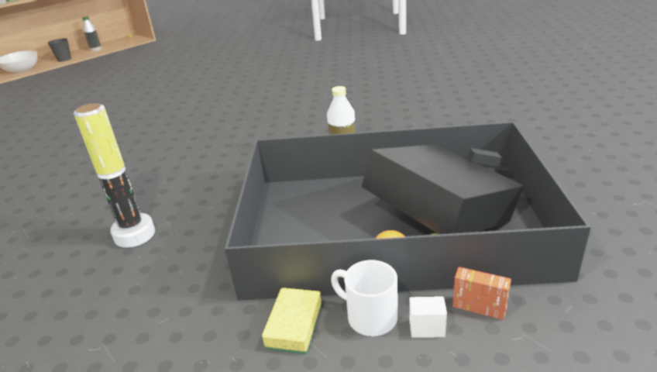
Q: How far away does the mug at (369, 308) sit from the point where this was shot, in centimeters? No need to be exact.
A: Approximately 77 centimeters.
Q: How far away does the block at (428, 317) sit from the point where this was shot, in centimeters? No need to be exact.
A: Approximately 77 centimeters.
Q: How far away does the box at (441, 188) sit from the point where this was shot, in centimeters? No need to be exact.
A: Approximately 87 centimeters.
